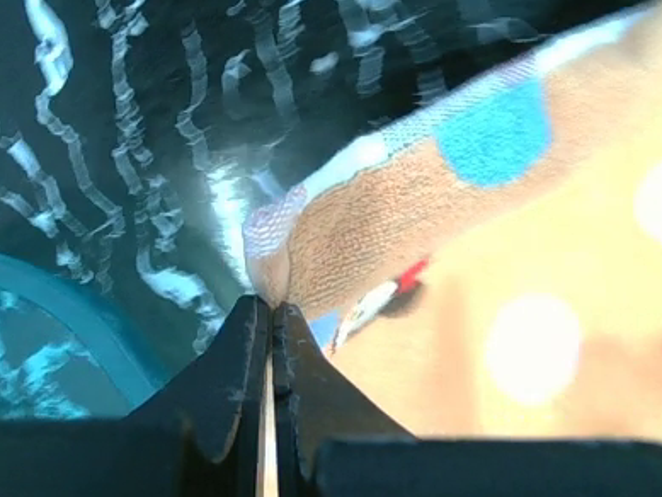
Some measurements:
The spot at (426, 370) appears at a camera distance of 260 millimeters.
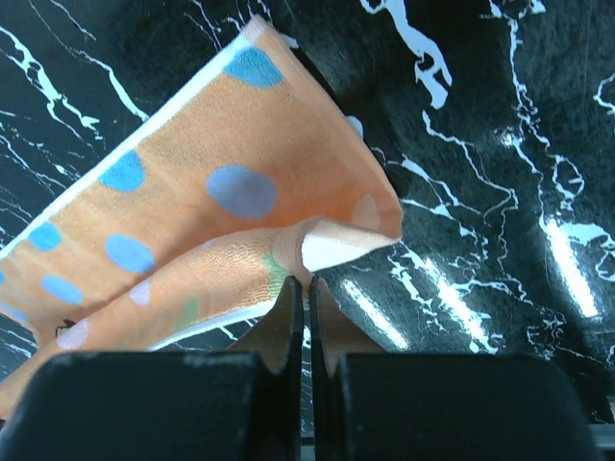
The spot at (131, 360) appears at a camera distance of 34 millimeters.
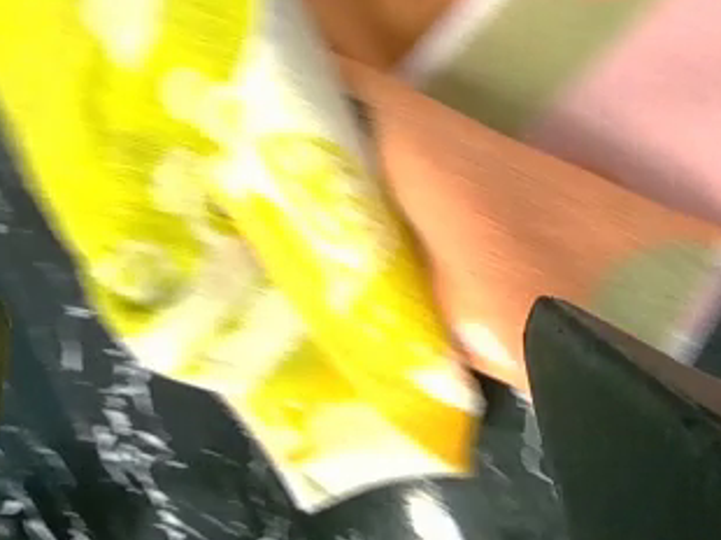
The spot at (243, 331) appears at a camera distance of 323 millimeters.
